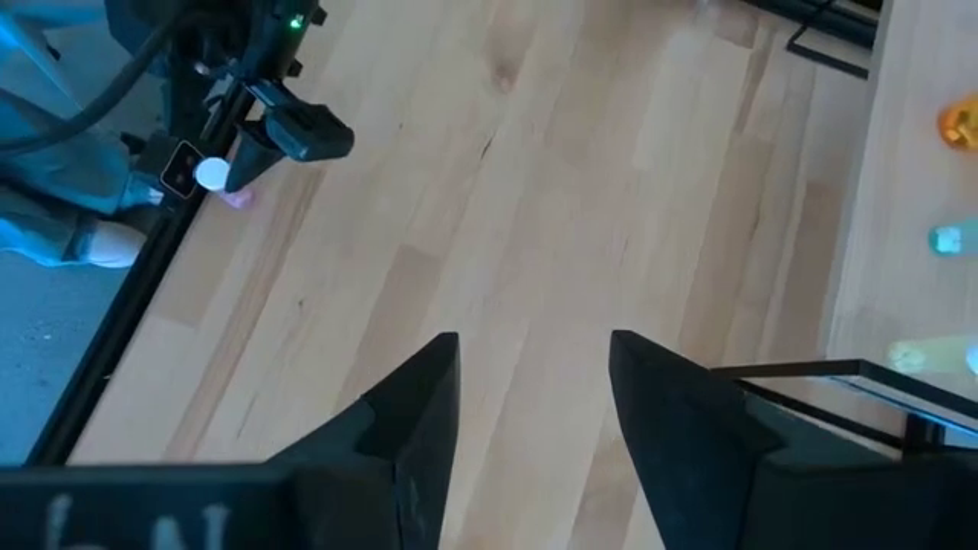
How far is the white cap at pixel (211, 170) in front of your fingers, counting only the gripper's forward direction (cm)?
About 31.8 centimeters.
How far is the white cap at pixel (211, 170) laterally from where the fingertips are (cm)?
24.3 centimeters left.
